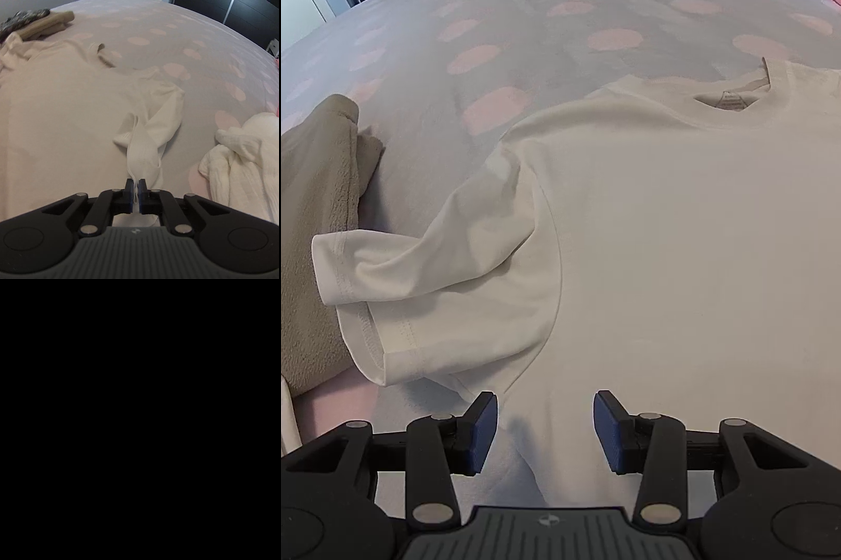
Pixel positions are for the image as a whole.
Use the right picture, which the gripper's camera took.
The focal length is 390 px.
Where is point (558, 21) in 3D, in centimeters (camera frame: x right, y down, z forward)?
(0.0, -36.8, 46.1)

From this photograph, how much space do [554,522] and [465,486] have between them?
15.9 cm

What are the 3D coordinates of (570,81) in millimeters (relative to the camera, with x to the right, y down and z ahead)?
(11, -205, 363)

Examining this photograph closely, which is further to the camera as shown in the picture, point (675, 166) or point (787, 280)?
point (675, 166)

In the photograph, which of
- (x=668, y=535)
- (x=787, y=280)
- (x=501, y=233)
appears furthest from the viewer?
(x=501, y=233)

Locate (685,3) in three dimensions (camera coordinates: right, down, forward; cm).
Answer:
(19.2, -42.5, 45.6)

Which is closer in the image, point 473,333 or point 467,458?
point 467,458

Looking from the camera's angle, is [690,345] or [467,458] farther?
[690,345]

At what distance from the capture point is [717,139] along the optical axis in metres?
0.289

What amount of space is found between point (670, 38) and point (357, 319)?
452mm

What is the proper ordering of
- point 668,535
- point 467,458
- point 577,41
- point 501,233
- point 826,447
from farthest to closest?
point 577,41 > point 501,233 > point 826,447 > point 467,458 > point 668,535

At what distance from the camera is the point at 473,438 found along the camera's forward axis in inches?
3.91

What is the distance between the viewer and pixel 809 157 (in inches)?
10.48

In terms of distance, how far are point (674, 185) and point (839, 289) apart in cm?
13.9

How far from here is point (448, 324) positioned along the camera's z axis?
8.39 inches

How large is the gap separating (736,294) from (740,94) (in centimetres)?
22.0

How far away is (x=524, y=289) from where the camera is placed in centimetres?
24.4

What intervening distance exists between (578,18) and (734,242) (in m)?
0.416

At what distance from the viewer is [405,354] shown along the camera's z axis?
0.581 feet

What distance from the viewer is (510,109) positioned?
354 mm

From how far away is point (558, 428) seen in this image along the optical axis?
0.198 meters

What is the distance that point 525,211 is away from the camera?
279 millimetres
